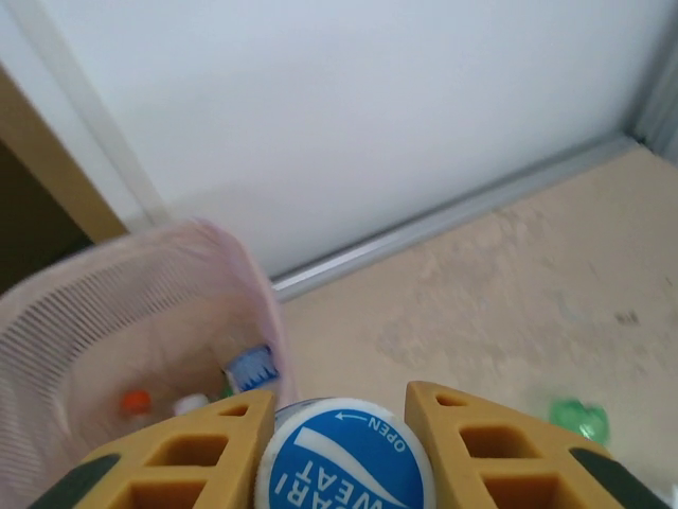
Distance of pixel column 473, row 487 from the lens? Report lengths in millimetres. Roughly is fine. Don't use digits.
Fifty-four millimetres
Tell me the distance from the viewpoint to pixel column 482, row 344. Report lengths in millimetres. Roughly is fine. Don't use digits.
Five hundred ninety-one millimetres
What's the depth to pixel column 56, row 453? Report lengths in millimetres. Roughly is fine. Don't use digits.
Three hundred eighty-four millimetres
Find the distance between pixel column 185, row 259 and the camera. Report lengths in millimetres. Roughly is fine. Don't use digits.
Four hundred nine millimetres
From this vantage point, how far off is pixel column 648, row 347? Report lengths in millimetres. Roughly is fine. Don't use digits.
Five hundred fifty-seven millimetres
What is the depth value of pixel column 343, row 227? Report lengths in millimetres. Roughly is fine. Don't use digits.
Seven hundred seventy millimetres
